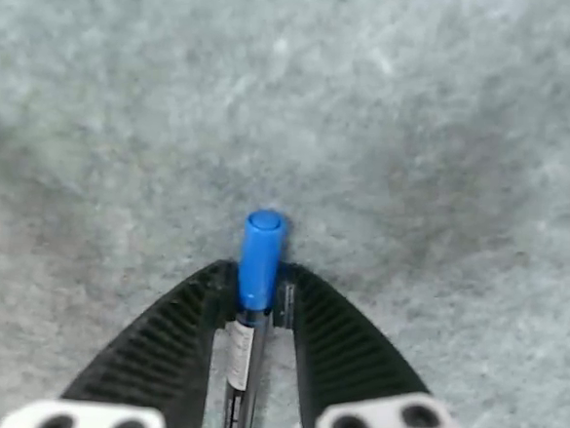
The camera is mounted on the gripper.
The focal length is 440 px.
How far off is the blue-capped pen seen at (261, 253) from whoever took this picture, in inches? Roughly is fine. Number only.
5
How far off is pixel (306, 100) from whoever took this picture, in inches? Roughly is fine. Number only.
4
How far off is pixel (326, 23) from whoever took this picture, in inches? Roughly is fine. Number only.
4
How far off is pixel (165, 342) from whoever took this picture, in inches? Roughly is fine. Number only.
4
How far off is pixel (566, 415) from whoever took this picture, in inches? Roughly is fine. Number only.
6
